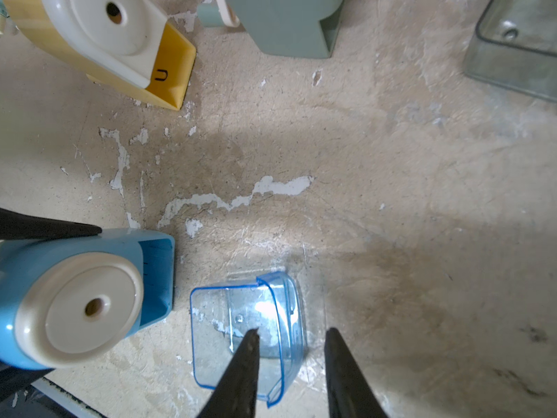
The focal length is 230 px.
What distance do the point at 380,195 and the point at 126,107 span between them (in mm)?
229

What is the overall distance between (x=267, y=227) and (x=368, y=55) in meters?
0.11

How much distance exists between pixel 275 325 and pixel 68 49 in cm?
18.5

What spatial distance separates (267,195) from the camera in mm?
155

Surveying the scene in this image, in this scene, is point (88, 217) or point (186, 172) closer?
point (186, 172)

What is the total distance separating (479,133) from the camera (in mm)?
110

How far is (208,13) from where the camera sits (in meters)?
0.15

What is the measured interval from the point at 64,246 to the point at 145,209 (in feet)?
0.27

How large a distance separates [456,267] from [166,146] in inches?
8.29

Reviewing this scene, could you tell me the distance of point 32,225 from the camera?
0.12 metres

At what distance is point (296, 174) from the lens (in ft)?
0.48

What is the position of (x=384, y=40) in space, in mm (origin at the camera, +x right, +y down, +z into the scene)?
(61, -90, 131)

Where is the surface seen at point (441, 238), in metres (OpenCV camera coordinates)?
(0.082, 0.014, 0.113)

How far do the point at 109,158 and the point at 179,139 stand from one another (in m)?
0.08

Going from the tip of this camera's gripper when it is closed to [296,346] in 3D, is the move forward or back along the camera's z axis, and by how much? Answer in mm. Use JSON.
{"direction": "forward", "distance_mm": 42}

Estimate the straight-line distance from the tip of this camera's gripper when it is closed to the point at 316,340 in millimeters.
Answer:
48

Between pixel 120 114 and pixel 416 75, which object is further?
pixel 120 114

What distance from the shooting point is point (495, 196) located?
4.15 inches

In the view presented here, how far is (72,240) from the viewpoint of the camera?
128mm

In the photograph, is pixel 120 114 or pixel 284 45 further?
pixel 120 114

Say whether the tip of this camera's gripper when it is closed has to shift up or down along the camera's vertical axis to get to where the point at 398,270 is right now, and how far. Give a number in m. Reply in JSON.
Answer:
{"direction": "up", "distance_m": 0.020}

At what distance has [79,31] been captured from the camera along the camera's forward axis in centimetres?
12.0

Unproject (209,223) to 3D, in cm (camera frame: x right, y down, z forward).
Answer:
(-5.0, 1.0, 17.2)

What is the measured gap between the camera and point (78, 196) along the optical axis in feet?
0.78

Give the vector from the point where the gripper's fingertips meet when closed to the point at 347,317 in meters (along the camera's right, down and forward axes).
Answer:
(0.033, 0.006, 0.034)

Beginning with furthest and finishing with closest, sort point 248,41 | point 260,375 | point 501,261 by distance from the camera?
point 248,41, point 260,375, point 501,261

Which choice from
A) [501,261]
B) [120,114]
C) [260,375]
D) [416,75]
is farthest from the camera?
[120,114]
